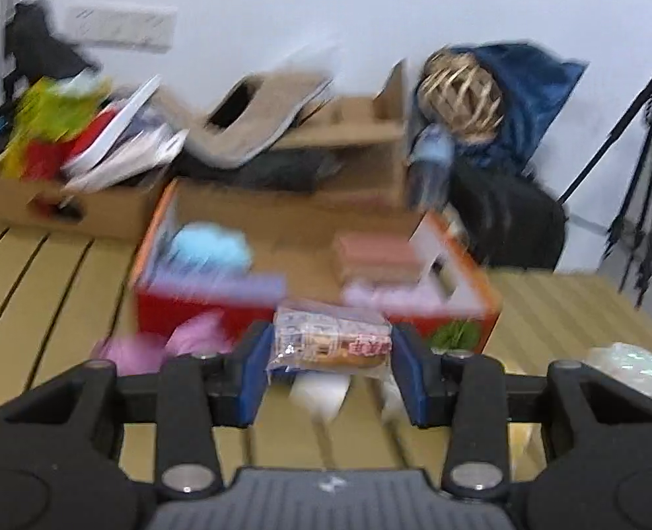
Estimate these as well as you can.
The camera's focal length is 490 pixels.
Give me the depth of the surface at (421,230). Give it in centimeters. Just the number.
63
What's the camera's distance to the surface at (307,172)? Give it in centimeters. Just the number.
65
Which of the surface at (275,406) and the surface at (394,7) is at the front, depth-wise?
surface at (275,406)
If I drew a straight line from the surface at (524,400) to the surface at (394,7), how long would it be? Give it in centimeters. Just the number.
111
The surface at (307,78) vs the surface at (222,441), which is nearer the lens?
surface at (222,441)
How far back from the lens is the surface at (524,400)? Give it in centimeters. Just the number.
10
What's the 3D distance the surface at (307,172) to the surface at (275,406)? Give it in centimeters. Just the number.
35
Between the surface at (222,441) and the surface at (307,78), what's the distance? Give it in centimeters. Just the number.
67
